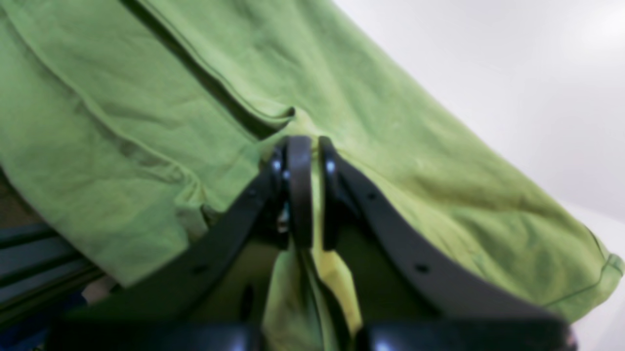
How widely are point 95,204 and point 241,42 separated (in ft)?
0.415

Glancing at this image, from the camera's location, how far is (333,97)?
164 mm

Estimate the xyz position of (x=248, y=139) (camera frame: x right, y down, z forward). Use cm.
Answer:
(-3.9, -2.2, 16.1)

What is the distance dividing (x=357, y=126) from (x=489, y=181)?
8.7 cm

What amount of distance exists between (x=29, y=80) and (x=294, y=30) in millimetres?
159

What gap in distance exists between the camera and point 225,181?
157 millimetres

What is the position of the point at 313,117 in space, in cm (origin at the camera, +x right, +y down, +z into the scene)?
(0.0, -3.6, 16.3)

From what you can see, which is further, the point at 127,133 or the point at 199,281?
the point at 127,133

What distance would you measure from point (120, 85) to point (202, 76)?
48 mm

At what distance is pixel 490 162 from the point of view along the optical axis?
0.163 meters

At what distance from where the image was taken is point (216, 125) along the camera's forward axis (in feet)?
0.527

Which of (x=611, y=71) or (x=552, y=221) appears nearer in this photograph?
(x=552, y=221)

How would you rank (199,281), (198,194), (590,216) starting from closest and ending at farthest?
(199,281), (198,194), (590,216)

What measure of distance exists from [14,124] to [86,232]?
7.6 centimetres

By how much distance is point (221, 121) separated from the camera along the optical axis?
0.528 ft

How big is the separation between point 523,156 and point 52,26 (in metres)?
0.310

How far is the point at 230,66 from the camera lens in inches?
6.38

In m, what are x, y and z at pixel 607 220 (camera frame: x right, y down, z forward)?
(0.212, 0.032, 0.189)

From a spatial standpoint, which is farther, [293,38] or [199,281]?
[293,38]

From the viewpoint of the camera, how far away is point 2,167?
14.9cm

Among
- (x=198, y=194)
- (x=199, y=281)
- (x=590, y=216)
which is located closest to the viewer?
(x=199, y=281)

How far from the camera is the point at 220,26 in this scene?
0.164 meters

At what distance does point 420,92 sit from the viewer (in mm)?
165
